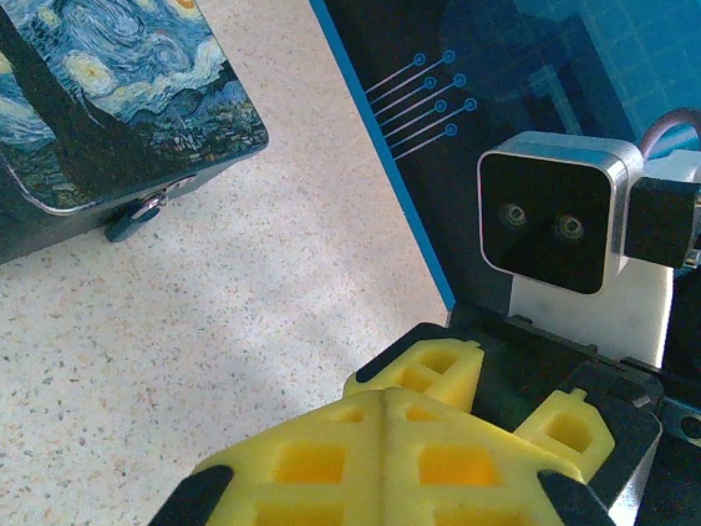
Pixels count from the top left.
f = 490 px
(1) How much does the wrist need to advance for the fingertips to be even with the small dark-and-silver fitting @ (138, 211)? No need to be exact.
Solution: 18 cm forward.
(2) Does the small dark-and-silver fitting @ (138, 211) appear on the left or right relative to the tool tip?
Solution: I'm going with left.
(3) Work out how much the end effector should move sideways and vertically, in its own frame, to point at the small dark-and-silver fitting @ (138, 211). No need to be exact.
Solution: Go 14 cm left and 4 cm down.
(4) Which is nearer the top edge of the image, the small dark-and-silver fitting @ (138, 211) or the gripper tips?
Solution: The small dark-and-silver fitting @ (138, 211) is nearer the top of the image than the gripper tips.
